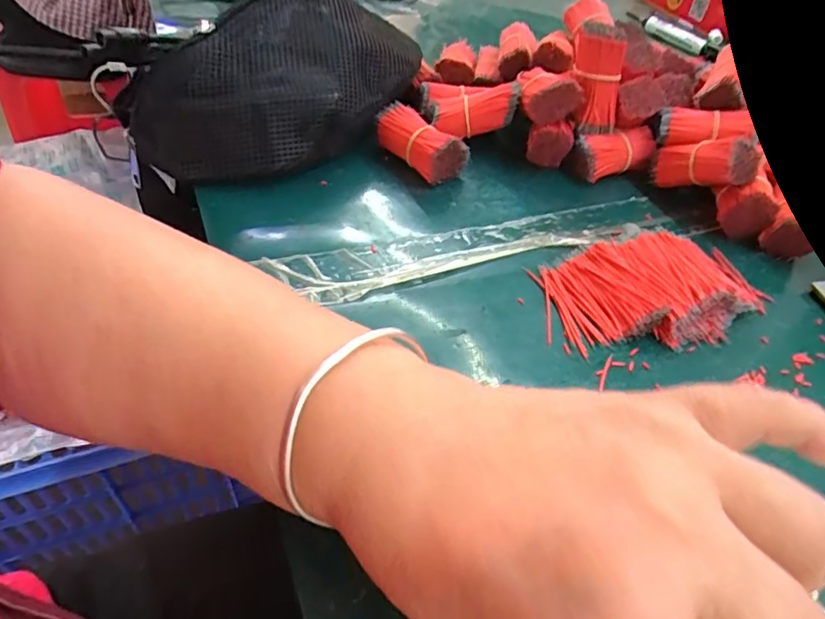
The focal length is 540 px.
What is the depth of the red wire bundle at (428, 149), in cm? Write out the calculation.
Opposite edges: (378, 117), (461, 170)
Physical size ≈ 7.5 cm
Size in pixels = √((461 − 378)² + (170 − 117)²) = 98 px
Depth = focal length × physical size / size in pixels = 540 × 7.5 / 98 = 41.3 cm
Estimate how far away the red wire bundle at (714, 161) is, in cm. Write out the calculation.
Opposite edges: (653, 172), (762, 158)
Physical size ≈ 8.1 cm
Size in pixels = √((762 − 653)² + (172 − 158)²) = 110 px
Depth = focal length × physical size / size in pixels = 540 × 8.1 / 110 = 39.8 cm
